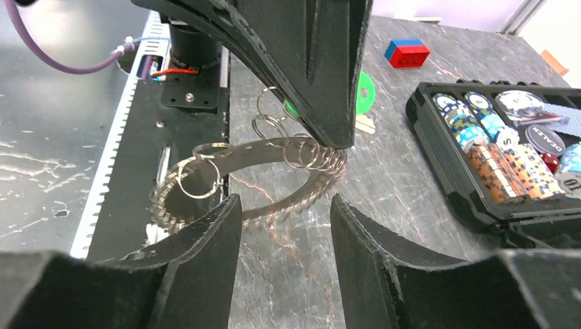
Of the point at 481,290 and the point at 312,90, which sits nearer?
the point at 481,290

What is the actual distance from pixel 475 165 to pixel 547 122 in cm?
16.4

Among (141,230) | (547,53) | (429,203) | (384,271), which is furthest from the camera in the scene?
(547,53)

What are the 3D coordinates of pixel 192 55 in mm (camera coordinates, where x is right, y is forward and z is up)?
(-127, 388, 145)

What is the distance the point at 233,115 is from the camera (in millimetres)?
386

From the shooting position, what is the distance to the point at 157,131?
343 mm

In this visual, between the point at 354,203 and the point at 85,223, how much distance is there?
0.271 metres

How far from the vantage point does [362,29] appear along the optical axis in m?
0.130

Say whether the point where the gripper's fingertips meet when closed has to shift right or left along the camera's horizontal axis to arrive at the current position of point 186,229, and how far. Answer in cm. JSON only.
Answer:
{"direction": "left", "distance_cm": 3.2}

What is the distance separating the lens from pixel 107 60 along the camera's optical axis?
1.229ft

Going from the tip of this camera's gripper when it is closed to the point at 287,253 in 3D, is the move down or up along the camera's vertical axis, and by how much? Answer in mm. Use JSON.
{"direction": "down", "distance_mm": 70}

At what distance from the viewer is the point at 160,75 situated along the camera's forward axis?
0.394m

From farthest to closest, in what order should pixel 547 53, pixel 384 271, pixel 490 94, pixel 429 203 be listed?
1. pixel 547 53
2. pixel 490 94
3. pixel 429 203
4. pixel 384 271

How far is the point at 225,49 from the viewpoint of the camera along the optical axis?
456 mm

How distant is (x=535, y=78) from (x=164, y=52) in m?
0.715

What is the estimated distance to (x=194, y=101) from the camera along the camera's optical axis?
37.5 centimetres

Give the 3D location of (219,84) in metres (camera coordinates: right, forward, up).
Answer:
(-0.095, 0.404, 0.110)

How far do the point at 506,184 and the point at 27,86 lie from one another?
553 mm

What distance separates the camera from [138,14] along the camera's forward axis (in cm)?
47.0

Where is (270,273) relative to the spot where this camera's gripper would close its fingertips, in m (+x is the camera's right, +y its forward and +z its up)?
(-0.015, 0.129, -0.084)

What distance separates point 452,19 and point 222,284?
34.64 inches

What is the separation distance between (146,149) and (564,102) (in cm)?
61.0

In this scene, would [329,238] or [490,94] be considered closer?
[329,238]

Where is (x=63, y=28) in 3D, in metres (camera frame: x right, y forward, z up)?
(-0.321, 0.417, 0.195)

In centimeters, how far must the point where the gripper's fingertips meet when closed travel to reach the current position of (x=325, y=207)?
18.9

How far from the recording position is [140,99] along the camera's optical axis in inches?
14.41

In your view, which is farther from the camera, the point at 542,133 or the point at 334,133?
the point at 542,133
